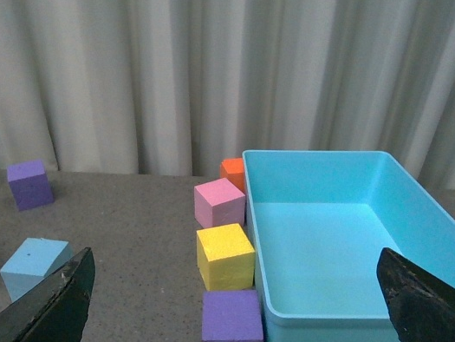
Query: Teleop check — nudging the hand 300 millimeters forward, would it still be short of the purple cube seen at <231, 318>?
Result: No.
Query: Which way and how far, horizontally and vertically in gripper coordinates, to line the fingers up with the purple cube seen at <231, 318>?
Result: The gripper should go 2.2 centimeters right and 21.6 centimeters down.
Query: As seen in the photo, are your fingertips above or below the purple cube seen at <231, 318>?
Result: The fingertips appear above the purple cube seen at <231, 318> in the photo.
